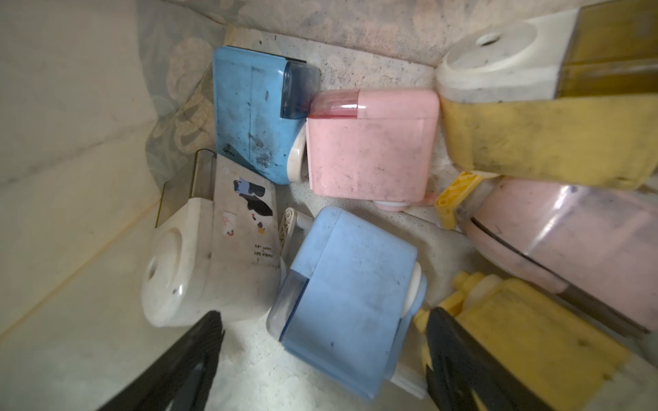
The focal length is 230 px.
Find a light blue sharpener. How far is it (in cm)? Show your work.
Position in the image: (349, 285)
Edges: (285, 267), (406, 331)
Size in the image = √((406 − 285)² + (331 − 267)²) = 137 px
Physical size ≈ 7.5 cm
Depth = focal length × physical size / size in the image = 230 × 7.5 / 137 = 12.6 cm
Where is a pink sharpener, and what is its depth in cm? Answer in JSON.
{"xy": [370, 149], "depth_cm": 13.9}
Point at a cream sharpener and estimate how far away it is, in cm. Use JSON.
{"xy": [214, 257], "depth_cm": 11.8}
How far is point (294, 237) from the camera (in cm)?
18.1
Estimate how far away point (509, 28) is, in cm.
11.1
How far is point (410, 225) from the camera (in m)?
0.18
